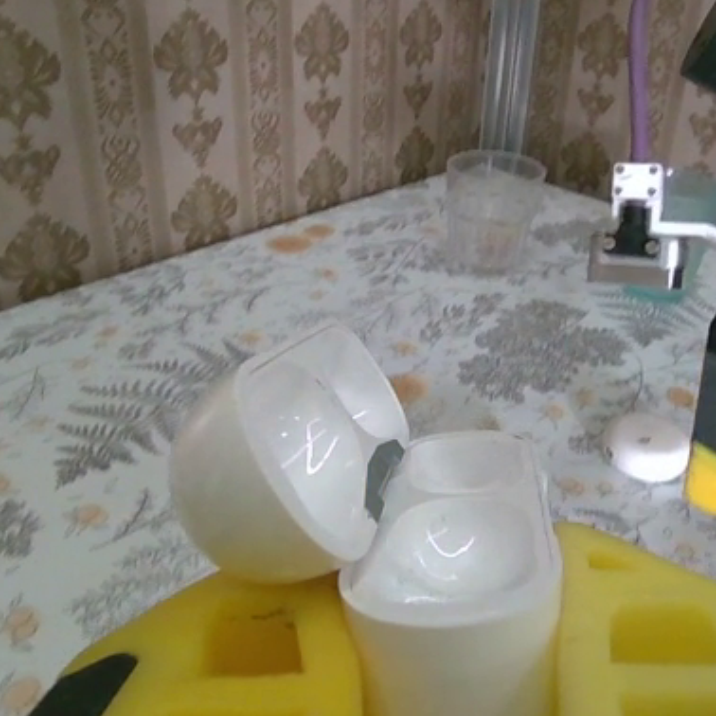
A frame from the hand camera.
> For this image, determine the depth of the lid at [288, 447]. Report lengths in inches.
2.6in
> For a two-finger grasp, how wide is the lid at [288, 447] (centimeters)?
2.0cm
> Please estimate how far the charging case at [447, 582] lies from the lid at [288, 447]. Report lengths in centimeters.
1.8cm
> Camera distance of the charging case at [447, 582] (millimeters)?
65mm
